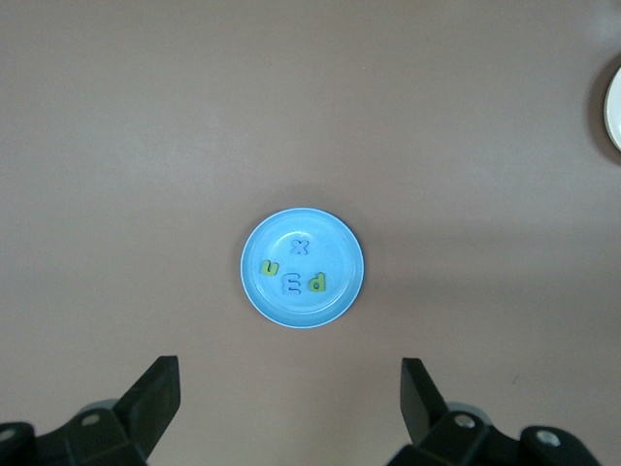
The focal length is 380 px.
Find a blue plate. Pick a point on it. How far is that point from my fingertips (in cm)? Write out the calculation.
Where the fingertips would meet: at (290, 379), depth ≈ 16.4 cm
Blue plate: at (303, 264), depth ≈ 63.0 cm
Ahead = object depth - fingertip depth = 63.0 - 16.4 = 46.6 cm
Right of the fingertips ≈ -0.7 cm
Down from the fingertips ≈ -1.6 cm
Straight-line distance = √(ahead² + right² + down²) = √(46.6² + (-0.7)² + (-1.6)²) = 46.6 cm
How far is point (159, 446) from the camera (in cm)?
66.7
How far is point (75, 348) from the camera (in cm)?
64.2
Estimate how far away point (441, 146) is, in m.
0.617
